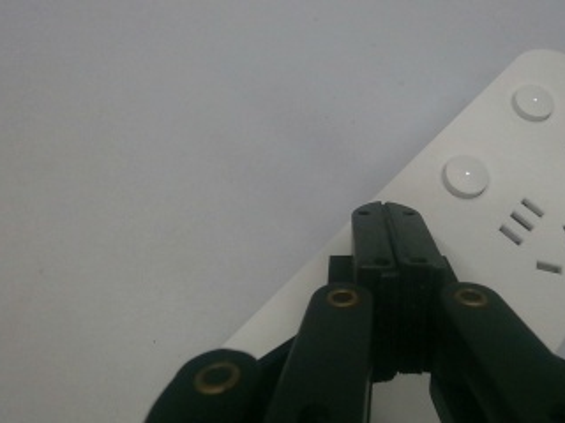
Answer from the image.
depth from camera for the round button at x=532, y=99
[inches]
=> 5.2
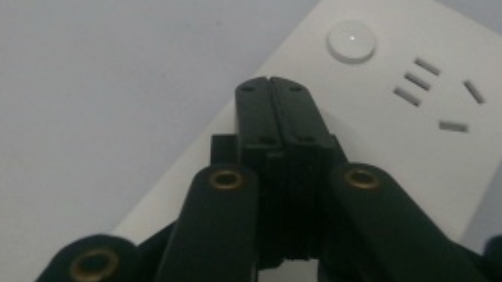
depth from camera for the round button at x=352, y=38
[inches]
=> 4.8
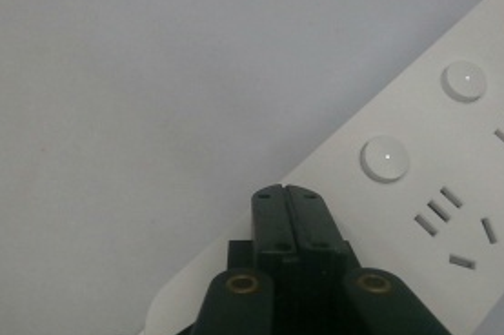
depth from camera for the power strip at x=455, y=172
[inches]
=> 4.7
